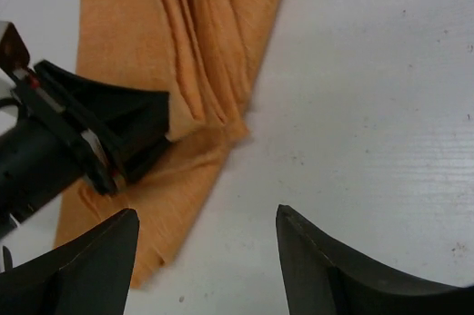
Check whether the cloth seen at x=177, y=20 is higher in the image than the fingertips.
yes
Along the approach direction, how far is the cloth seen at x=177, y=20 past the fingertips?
around 8.9 in
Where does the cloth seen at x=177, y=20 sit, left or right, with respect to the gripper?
left
